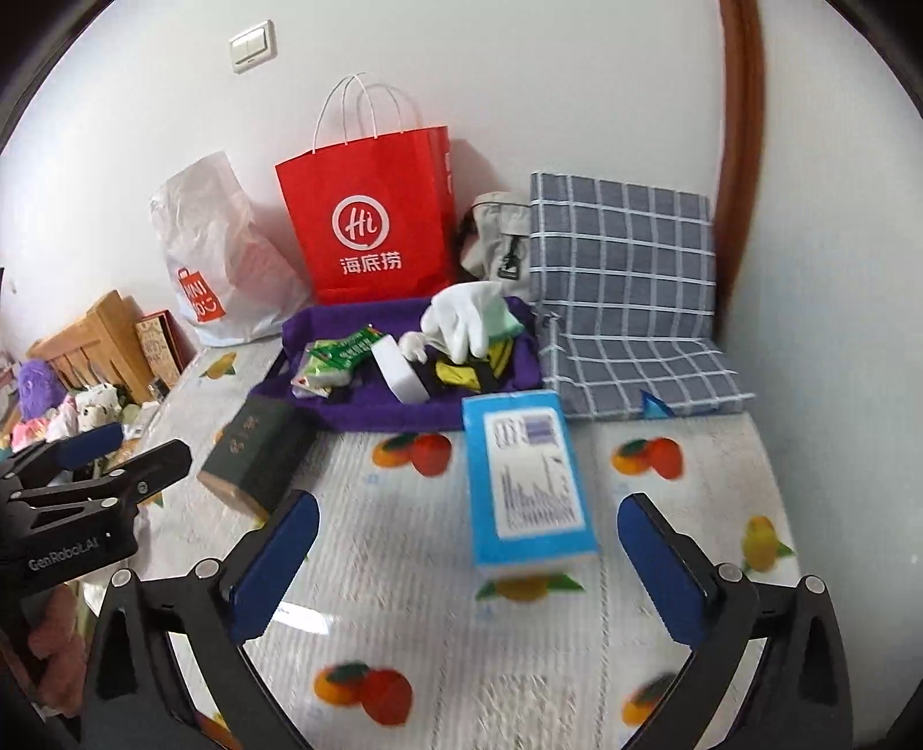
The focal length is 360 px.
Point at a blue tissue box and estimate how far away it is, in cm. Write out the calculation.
Pixel: (528, 479)
Edge pixels: (467, 490), (581, 477)
Size in pixels = √((581 − 467)² + (490 − 477)²) = 115 px
Actual size ≈ 8.9 cm
Depth = focal length × actual size ÷ size in pixels = 360 × 8.9 ÷ 115 = 27.9 cm
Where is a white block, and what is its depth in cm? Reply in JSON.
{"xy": [398, 368], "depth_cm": 37.4}
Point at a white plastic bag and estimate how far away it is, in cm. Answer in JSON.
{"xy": [214, 248], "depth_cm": 37.9}
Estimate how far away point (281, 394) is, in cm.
41.7
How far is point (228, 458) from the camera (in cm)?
29.1
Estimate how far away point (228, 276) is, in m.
0.41
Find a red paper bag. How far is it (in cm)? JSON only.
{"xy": [369, 219], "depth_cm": 43.6}
